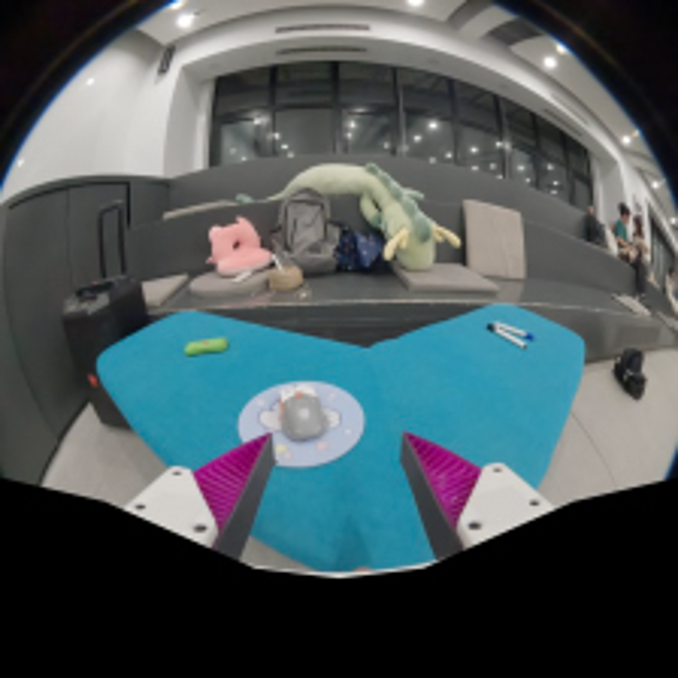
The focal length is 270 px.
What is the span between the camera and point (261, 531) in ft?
0.775

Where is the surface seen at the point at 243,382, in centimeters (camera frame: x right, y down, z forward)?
(-18.7, 8.8, 49.2)

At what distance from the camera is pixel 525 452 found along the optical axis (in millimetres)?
307

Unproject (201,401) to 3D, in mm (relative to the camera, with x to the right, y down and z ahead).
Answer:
(-256, 117, 435)

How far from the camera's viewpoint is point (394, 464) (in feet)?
1.056

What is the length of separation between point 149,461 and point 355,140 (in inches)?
124.89

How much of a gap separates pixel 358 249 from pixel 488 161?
2754 millimetres

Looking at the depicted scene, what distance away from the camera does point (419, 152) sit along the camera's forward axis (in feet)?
7.715

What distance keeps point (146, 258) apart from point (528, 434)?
195.9 cm

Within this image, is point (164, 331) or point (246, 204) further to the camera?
point (246, 204)

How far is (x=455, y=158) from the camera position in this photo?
2.369 meters

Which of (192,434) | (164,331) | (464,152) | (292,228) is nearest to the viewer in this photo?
(192,434)

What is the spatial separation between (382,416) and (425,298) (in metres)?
0.671

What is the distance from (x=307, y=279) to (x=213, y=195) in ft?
4.170

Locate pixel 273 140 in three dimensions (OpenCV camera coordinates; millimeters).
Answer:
(-713, -2148, 2223)

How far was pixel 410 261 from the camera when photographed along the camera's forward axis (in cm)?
116.8

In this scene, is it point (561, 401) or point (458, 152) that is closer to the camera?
point (561, 401)

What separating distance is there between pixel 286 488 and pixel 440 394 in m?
0.310

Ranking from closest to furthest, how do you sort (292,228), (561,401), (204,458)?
(204,458)
(561,401)
(292,228)

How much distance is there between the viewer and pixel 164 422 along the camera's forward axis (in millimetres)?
374

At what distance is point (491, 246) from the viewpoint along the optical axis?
133.7 cm

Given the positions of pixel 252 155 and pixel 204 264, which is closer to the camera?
pixel 204 264

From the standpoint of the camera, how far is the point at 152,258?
1321mm
